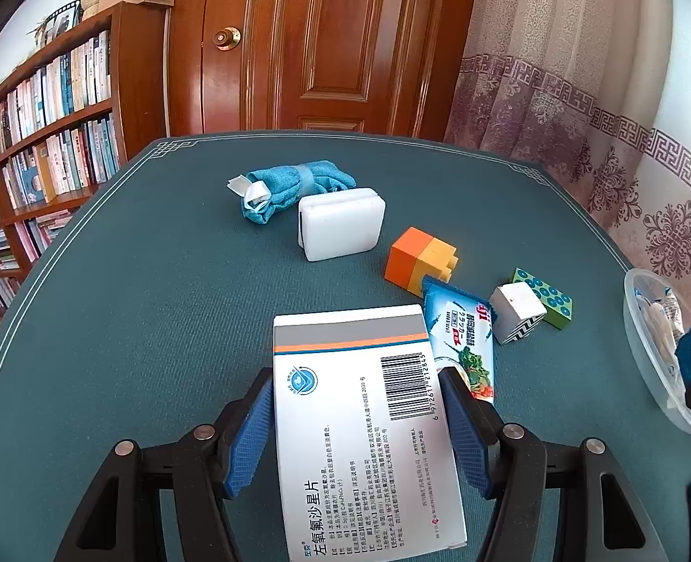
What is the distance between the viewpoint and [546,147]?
471 millimetres

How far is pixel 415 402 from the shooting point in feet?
0.328

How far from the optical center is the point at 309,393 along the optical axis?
0.334 ft

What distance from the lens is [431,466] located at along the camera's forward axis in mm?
87

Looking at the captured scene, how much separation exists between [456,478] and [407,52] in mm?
911

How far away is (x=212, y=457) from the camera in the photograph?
0.215 ft

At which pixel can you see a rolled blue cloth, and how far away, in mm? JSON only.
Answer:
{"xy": [291, 188], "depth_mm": 245}

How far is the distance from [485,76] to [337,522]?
0.690 m

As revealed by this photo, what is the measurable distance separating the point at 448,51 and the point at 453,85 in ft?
0.370

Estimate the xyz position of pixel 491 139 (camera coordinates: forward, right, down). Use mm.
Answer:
(479, 275, -277)

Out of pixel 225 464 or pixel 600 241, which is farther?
pixel 600 241

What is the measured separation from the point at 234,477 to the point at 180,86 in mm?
962

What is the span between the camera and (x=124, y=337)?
0.526 feet

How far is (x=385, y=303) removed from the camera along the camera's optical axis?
20.3 centimetres

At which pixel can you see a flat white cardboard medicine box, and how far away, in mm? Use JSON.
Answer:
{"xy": [364, 431], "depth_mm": 94}

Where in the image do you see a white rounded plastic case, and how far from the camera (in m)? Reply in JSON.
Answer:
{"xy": [342, 230], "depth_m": 0.213}

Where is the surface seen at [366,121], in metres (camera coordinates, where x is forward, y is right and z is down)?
(0.781, 0.054, -0.465)

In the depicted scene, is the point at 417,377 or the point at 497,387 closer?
the point at 417,377

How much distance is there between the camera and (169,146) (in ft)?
1.332

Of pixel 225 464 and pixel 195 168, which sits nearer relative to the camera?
pixel 225 464
